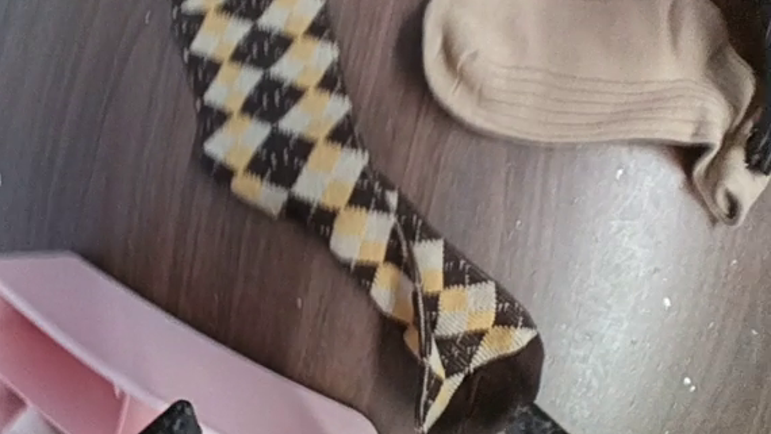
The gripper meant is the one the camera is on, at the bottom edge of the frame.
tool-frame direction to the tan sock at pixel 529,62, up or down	up
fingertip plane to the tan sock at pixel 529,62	14.7 centimeters
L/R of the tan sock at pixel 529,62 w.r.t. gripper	right
